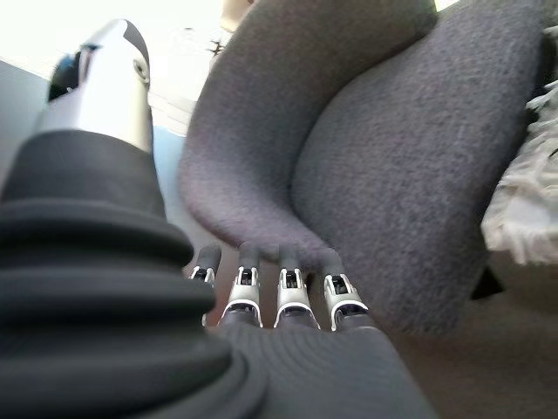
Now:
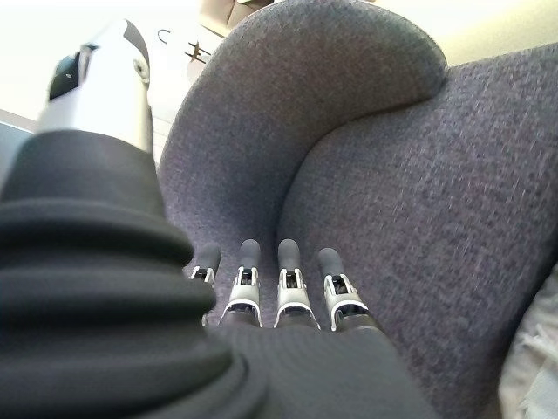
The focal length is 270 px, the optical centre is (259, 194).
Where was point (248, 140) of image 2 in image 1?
[267, 98]
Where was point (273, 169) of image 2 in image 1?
[290, 125]
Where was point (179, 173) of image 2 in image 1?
[207, 127]
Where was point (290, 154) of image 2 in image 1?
[305, 111]
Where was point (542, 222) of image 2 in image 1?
[510, 91]
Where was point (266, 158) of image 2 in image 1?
[283, 115]
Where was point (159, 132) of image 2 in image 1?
[182, 117]
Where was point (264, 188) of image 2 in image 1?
[282, 142]
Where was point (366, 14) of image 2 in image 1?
out of view
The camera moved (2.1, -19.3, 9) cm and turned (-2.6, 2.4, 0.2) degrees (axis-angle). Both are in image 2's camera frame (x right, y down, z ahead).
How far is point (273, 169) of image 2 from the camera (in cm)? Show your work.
Same point in image 1: (290, 125)
Lens distortion: small
With the camera's turn undone = (290, 125) rotated by (2.6, -2.4, -0.2) degrees = (279, 112)
Parallax in y = 112 - 169 = -57 px
Pixels from centre = 112 - 194 = -82 px
Depth = (focal length * move down - pixels from centre * move ahead) / parallax = (270 * (-19.3) - (-82) * 9) / (-57) = (-5211 - (-738)) / (-57) = -4473 / (-57) = 78.5 cm
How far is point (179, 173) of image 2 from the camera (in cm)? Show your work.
Same point in image 1: (207, 127)
Lens distortion: small
With the camera's turn undone = (207, 127) rotated by (2.6, -2.4, -0.2) degrees = (194, 113)
Parallax in y = 113 - 173 = -60 px
Pixels from centre = 113 - 194 = -81 px
Depth = (focal length * move down - pixels from centre * move ahead) / parallax = (270 * (-19.3) - (-81) * 9) / (-60) = (-5211 - (-729)) / (-60) = -4482 / (-60) = 74.7 cm
